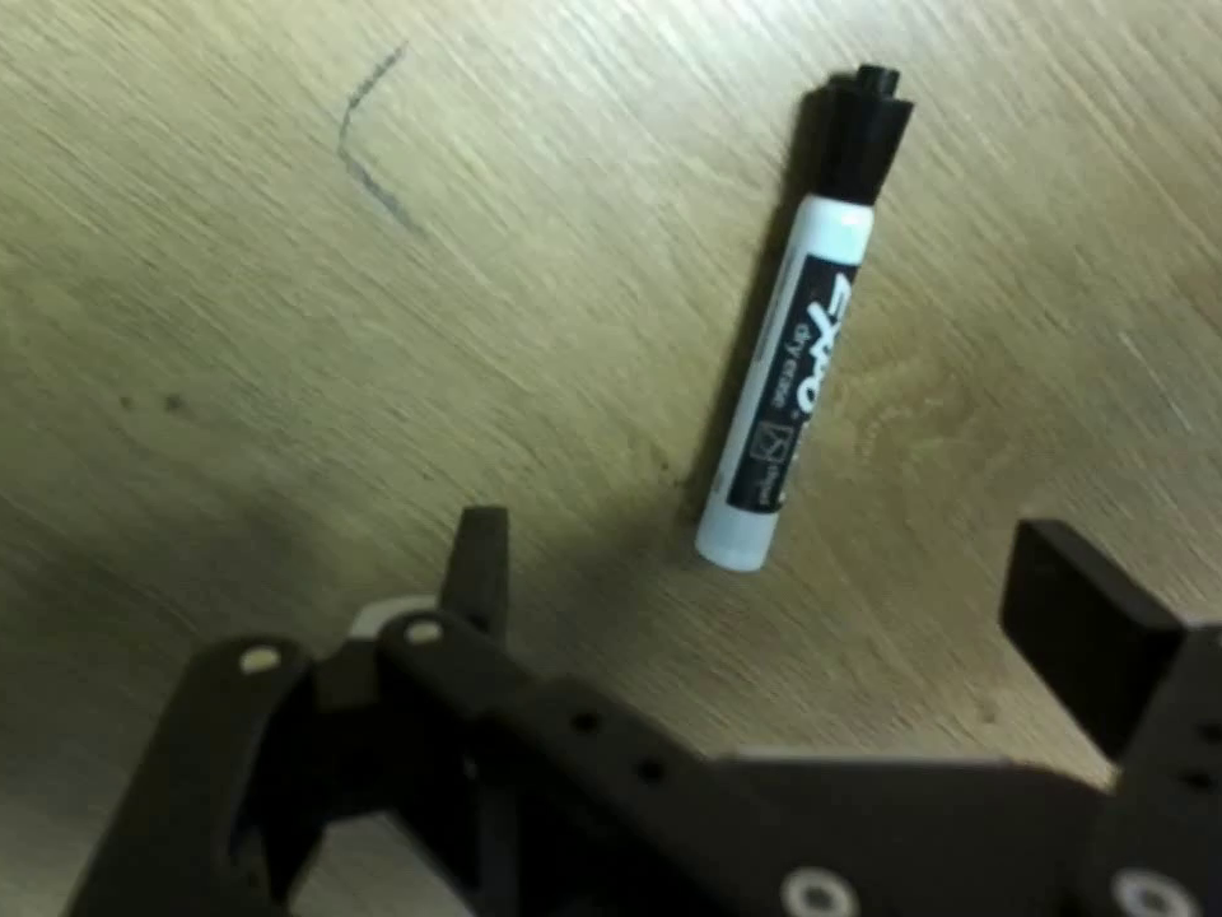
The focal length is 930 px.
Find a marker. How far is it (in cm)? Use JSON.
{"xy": [864, 119], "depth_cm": 20.6}
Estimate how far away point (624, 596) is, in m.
0.265
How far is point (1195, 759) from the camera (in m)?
0.088
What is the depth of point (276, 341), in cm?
22.6
